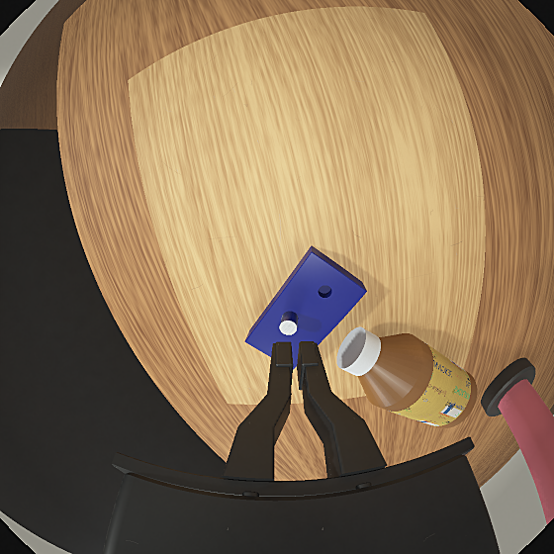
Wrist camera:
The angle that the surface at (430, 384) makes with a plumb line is 56°.
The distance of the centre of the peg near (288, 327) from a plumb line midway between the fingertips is 0.006 m.
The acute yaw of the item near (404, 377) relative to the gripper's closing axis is 29°.
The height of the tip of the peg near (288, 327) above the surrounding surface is 0.012 m.
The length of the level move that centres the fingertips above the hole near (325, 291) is 0.025 m.
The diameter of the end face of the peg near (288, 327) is 0.011 m.
